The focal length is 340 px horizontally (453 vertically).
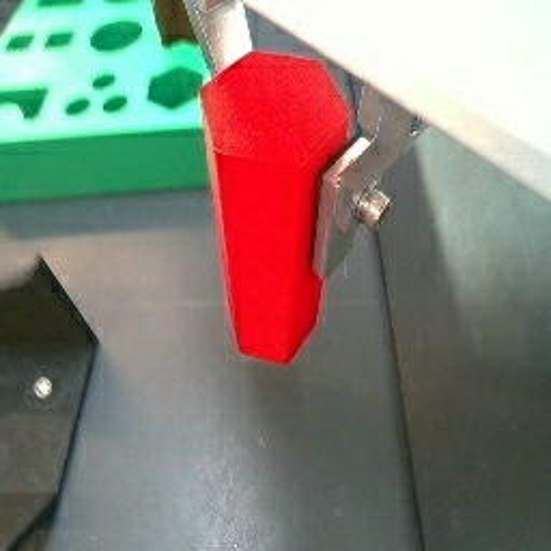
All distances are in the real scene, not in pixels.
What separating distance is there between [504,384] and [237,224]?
149mm

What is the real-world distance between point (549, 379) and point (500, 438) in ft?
0.098

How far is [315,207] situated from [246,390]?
13.1 cm

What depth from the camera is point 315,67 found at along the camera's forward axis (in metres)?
0.121

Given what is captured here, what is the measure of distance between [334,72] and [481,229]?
0.812 feet

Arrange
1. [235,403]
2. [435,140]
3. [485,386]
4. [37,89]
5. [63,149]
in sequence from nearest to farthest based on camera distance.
[485,386]
[235,403]
[435,140]
[63,149]
[37,89]

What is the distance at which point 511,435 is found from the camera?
0.522 feet

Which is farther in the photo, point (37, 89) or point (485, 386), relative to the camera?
point (37, 89)

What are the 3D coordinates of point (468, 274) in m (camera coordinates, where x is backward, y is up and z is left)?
(-0.199, 0.000, -0.119)

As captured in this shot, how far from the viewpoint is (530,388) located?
0.159 metres

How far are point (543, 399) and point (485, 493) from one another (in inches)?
1.70

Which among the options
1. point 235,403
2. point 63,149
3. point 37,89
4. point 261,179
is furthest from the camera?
point 37,89

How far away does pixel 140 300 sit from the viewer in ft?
0.833

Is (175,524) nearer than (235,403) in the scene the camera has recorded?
Yes

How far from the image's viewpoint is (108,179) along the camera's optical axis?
294 mm

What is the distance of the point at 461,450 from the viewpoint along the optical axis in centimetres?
17.4

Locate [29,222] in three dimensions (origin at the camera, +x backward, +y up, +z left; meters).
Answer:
(-0.292, 0.035, 0.211)

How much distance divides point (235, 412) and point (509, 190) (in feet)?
0.633

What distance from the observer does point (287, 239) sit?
0.120m

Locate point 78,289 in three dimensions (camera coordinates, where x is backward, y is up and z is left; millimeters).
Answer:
(-259, -8, 148)

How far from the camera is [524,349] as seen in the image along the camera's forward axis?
165 millimetres

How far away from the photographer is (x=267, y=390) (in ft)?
0.725

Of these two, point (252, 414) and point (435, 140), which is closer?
point (252, 414)
